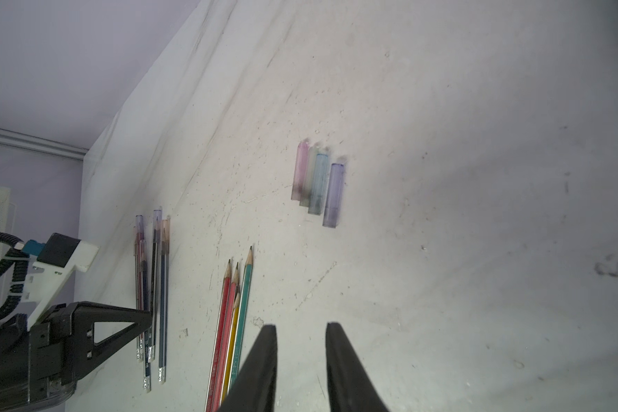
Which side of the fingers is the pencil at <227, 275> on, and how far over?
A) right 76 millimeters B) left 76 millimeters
B
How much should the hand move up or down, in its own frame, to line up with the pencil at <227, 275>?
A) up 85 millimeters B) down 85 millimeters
B
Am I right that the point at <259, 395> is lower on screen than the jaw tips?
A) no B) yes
B
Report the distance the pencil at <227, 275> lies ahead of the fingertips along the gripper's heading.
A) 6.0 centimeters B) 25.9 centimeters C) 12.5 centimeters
C
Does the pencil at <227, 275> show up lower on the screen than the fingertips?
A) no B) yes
A
